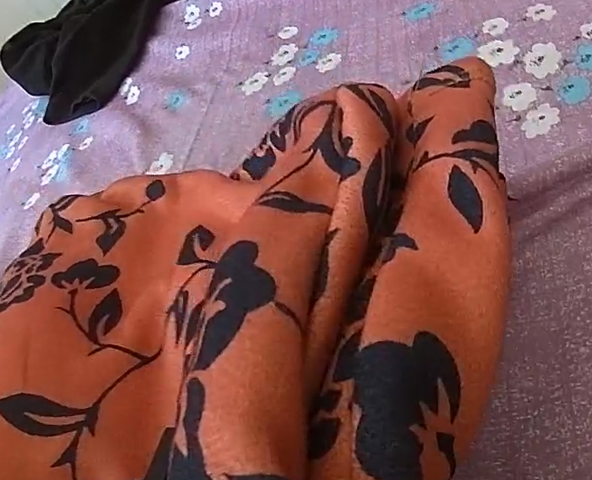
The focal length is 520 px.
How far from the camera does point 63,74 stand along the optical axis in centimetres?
53.2

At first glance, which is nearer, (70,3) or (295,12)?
(295,12)

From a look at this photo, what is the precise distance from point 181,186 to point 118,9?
425 millimetres

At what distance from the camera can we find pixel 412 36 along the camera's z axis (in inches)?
11.82

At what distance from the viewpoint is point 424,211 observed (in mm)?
101

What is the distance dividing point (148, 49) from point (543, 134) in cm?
44.6

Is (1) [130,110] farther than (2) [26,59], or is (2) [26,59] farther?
(2) [26,59]

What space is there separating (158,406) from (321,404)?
8.2 cm

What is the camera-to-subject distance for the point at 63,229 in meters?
0.23

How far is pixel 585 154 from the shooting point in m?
0.18

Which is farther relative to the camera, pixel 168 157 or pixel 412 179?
pixel 168 157

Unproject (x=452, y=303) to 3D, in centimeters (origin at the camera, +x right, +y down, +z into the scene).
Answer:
(2.8, 1.1, 8.9)

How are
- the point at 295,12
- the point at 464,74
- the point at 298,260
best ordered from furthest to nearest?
the point at 295,12
the point at 464,74
the point at 298,260

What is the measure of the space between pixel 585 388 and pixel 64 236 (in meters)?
0.22

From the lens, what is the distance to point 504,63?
24.4cm

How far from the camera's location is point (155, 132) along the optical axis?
389 mm

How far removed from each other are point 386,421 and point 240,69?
35.9 cm

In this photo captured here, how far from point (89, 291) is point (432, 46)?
0.23 m

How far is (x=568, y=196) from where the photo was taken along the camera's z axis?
0.18 meters

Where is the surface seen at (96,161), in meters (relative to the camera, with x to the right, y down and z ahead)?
(-0.170, -0.071, 0.419)

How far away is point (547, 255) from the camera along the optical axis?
16.5 centimetres

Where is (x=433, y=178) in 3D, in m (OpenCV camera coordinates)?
(0.029, -0.014, 0.107)

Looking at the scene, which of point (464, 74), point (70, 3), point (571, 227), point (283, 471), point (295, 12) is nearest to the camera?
point (283, 471)
